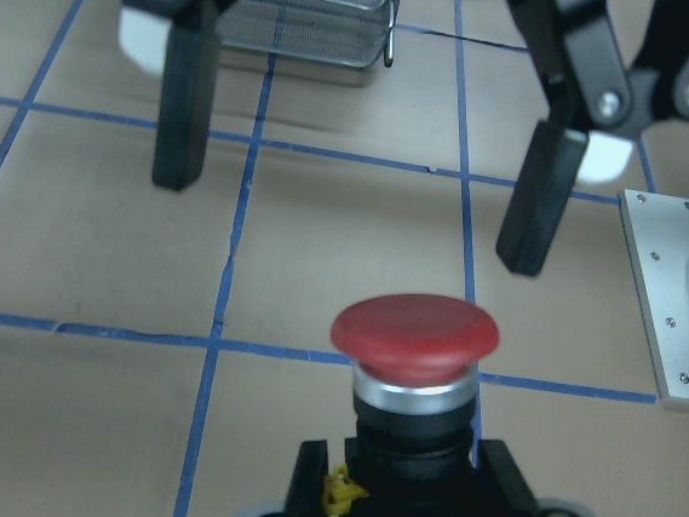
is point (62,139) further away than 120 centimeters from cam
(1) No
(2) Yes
1
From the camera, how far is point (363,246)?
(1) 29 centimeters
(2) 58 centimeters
2
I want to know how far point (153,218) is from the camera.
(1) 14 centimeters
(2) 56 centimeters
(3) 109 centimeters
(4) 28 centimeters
2
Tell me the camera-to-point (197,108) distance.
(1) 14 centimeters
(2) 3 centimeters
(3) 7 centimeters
1
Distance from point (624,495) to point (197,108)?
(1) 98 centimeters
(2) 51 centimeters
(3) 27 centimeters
2
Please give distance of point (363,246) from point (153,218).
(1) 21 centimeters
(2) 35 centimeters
1
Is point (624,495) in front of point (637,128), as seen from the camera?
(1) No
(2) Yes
1
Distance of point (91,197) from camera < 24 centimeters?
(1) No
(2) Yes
1
